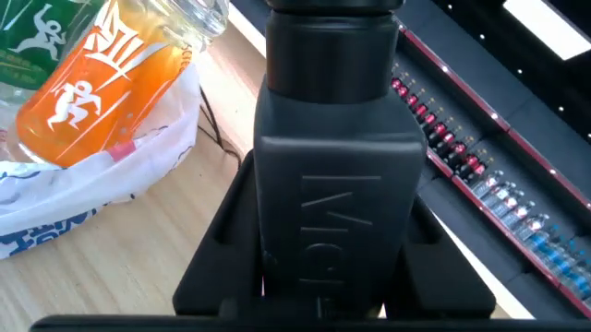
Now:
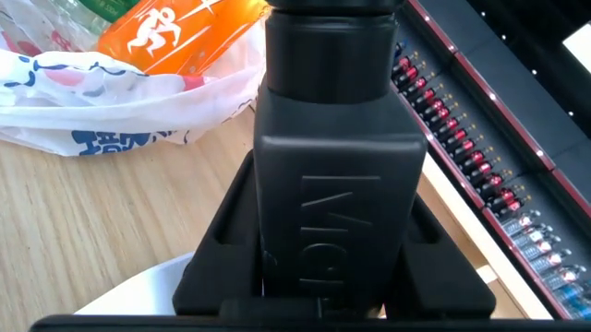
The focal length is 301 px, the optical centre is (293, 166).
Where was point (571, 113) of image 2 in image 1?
[519, 71]
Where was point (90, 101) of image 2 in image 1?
[8, 208]
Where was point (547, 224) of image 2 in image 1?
[510, 181]
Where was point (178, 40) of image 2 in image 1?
[101, 108]
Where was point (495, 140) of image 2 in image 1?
[454, 110]
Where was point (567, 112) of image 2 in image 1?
[515, 72]
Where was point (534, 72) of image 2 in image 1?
[481, 37]
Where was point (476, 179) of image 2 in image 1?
[442, 150]
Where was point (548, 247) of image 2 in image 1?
[514, 202]
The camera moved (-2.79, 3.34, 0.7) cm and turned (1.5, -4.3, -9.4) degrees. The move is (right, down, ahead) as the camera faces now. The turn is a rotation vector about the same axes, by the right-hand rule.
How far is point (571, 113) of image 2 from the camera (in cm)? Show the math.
In image 1: (519, 71)
Lens distortion: small
Corrected for the turn = (519, 71) rotated by (-1.5, 4.3, 9.4) degrees = (568, 116)
Parallax in x = 568 - 571 = -3 px, too small to triangulate
Depth ~ 178.2 cm
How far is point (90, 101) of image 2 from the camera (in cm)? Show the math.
In image 1: (8, 208)
Lens distortion: small
Corrected for the turn = (8, 208) rotated by (-1.5, 4.3, 9.4) degrees = (44, 171)
Parallax in y = 171 - 101 = 70 px
Pixels from centre = 171 - 166 = 5 px
Depth = (focal length * move down - pixels from centre * move ahead) / parallax = (301 * 3.34 - 5 * 0.7) / 70 = (1005.34 - 3.5) / 70 = 1001.84 / 70 = 14.3 cm
